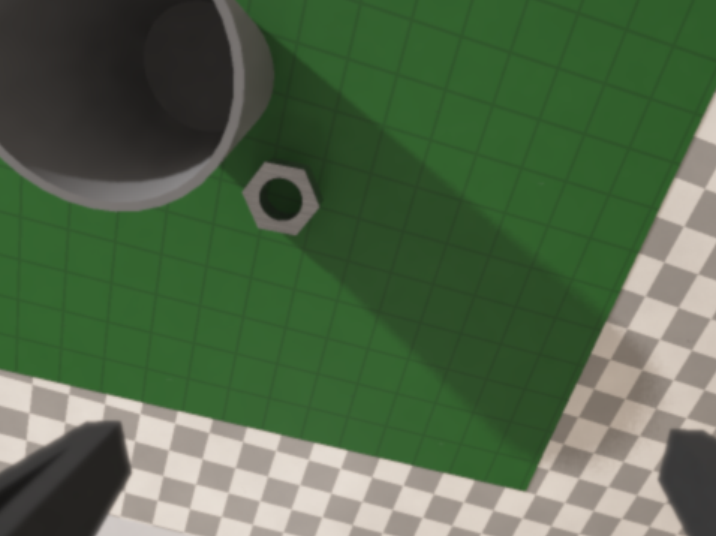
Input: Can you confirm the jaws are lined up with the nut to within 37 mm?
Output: nope
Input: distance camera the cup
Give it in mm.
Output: Close to 223 mm.
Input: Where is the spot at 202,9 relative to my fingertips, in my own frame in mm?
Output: 88 mm left, 76 mm up and 211 mm forward to get there.
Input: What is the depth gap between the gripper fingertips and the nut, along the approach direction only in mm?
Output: About 204 mm along the axis.
